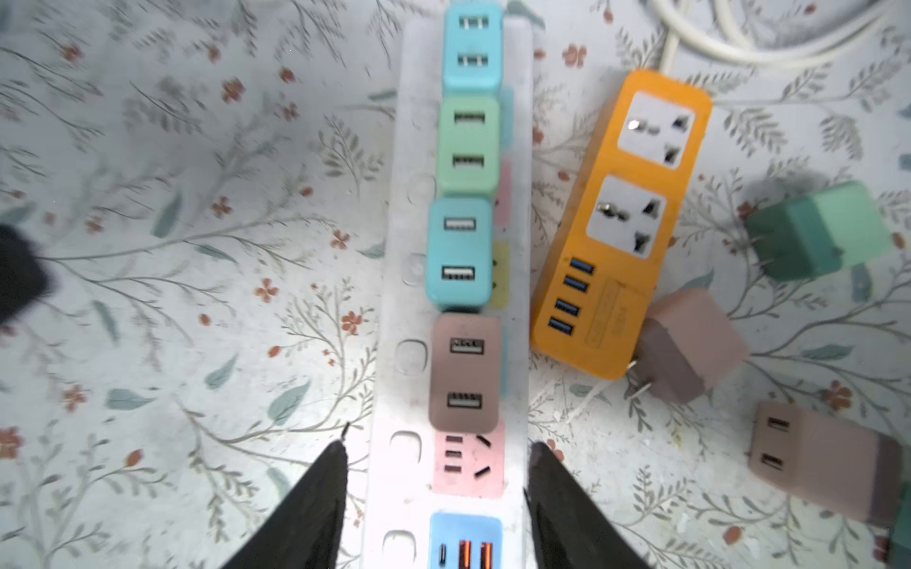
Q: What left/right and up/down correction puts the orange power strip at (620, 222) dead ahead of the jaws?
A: right by 9.4 cm and up by 3.8 cm
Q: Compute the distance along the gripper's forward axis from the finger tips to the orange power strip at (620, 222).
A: 10.1 cm
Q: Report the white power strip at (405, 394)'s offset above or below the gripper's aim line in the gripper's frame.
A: down by 3.2 cm
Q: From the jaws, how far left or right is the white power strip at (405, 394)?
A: left by 1.9 cm
